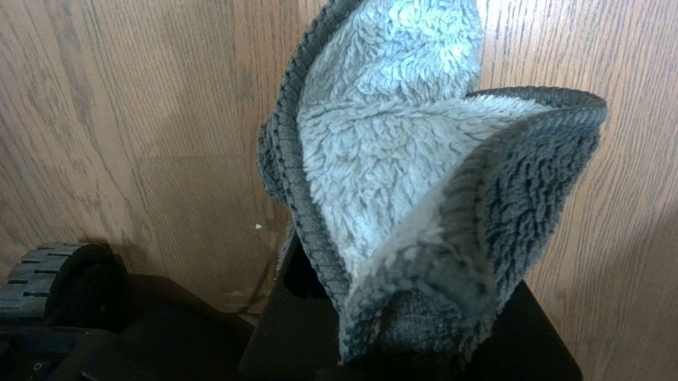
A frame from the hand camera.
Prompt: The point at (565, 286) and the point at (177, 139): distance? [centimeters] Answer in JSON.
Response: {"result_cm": 53.9}

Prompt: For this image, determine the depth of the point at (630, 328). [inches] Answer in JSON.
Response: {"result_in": 22.1}

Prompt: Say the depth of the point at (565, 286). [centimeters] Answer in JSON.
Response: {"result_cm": 54.4}

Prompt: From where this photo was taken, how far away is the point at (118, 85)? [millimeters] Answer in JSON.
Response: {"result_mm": 464}

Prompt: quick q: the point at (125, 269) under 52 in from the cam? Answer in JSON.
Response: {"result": true}

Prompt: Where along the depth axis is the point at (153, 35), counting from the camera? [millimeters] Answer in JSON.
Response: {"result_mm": 441}

